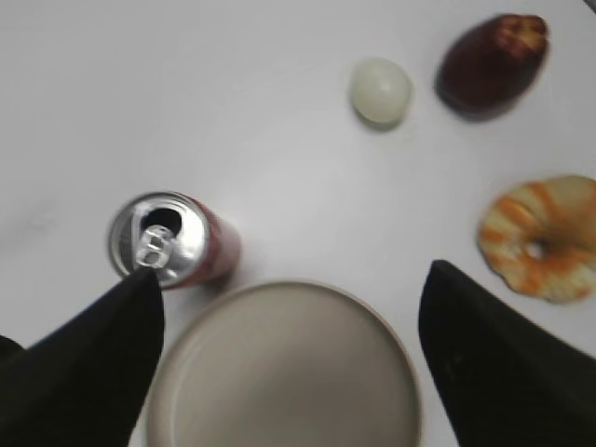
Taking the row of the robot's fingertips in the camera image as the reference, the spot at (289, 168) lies above it.
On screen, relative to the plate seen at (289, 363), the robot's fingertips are higher.
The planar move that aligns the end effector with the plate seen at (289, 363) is 0.1 inches to the left and 7.4 inches down.
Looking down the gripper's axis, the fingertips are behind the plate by 7.0 inches.
